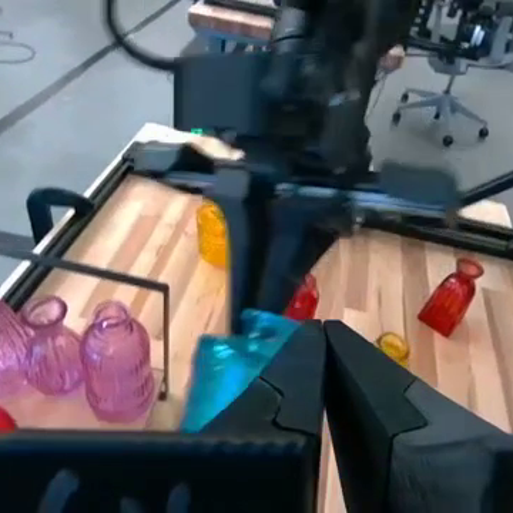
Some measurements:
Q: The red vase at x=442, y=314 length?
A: 11.4 centimetres
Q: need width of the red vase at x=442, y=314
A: 4.5 centimetres
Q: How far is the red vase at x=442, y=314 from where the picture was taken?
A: 64.3 centimetres
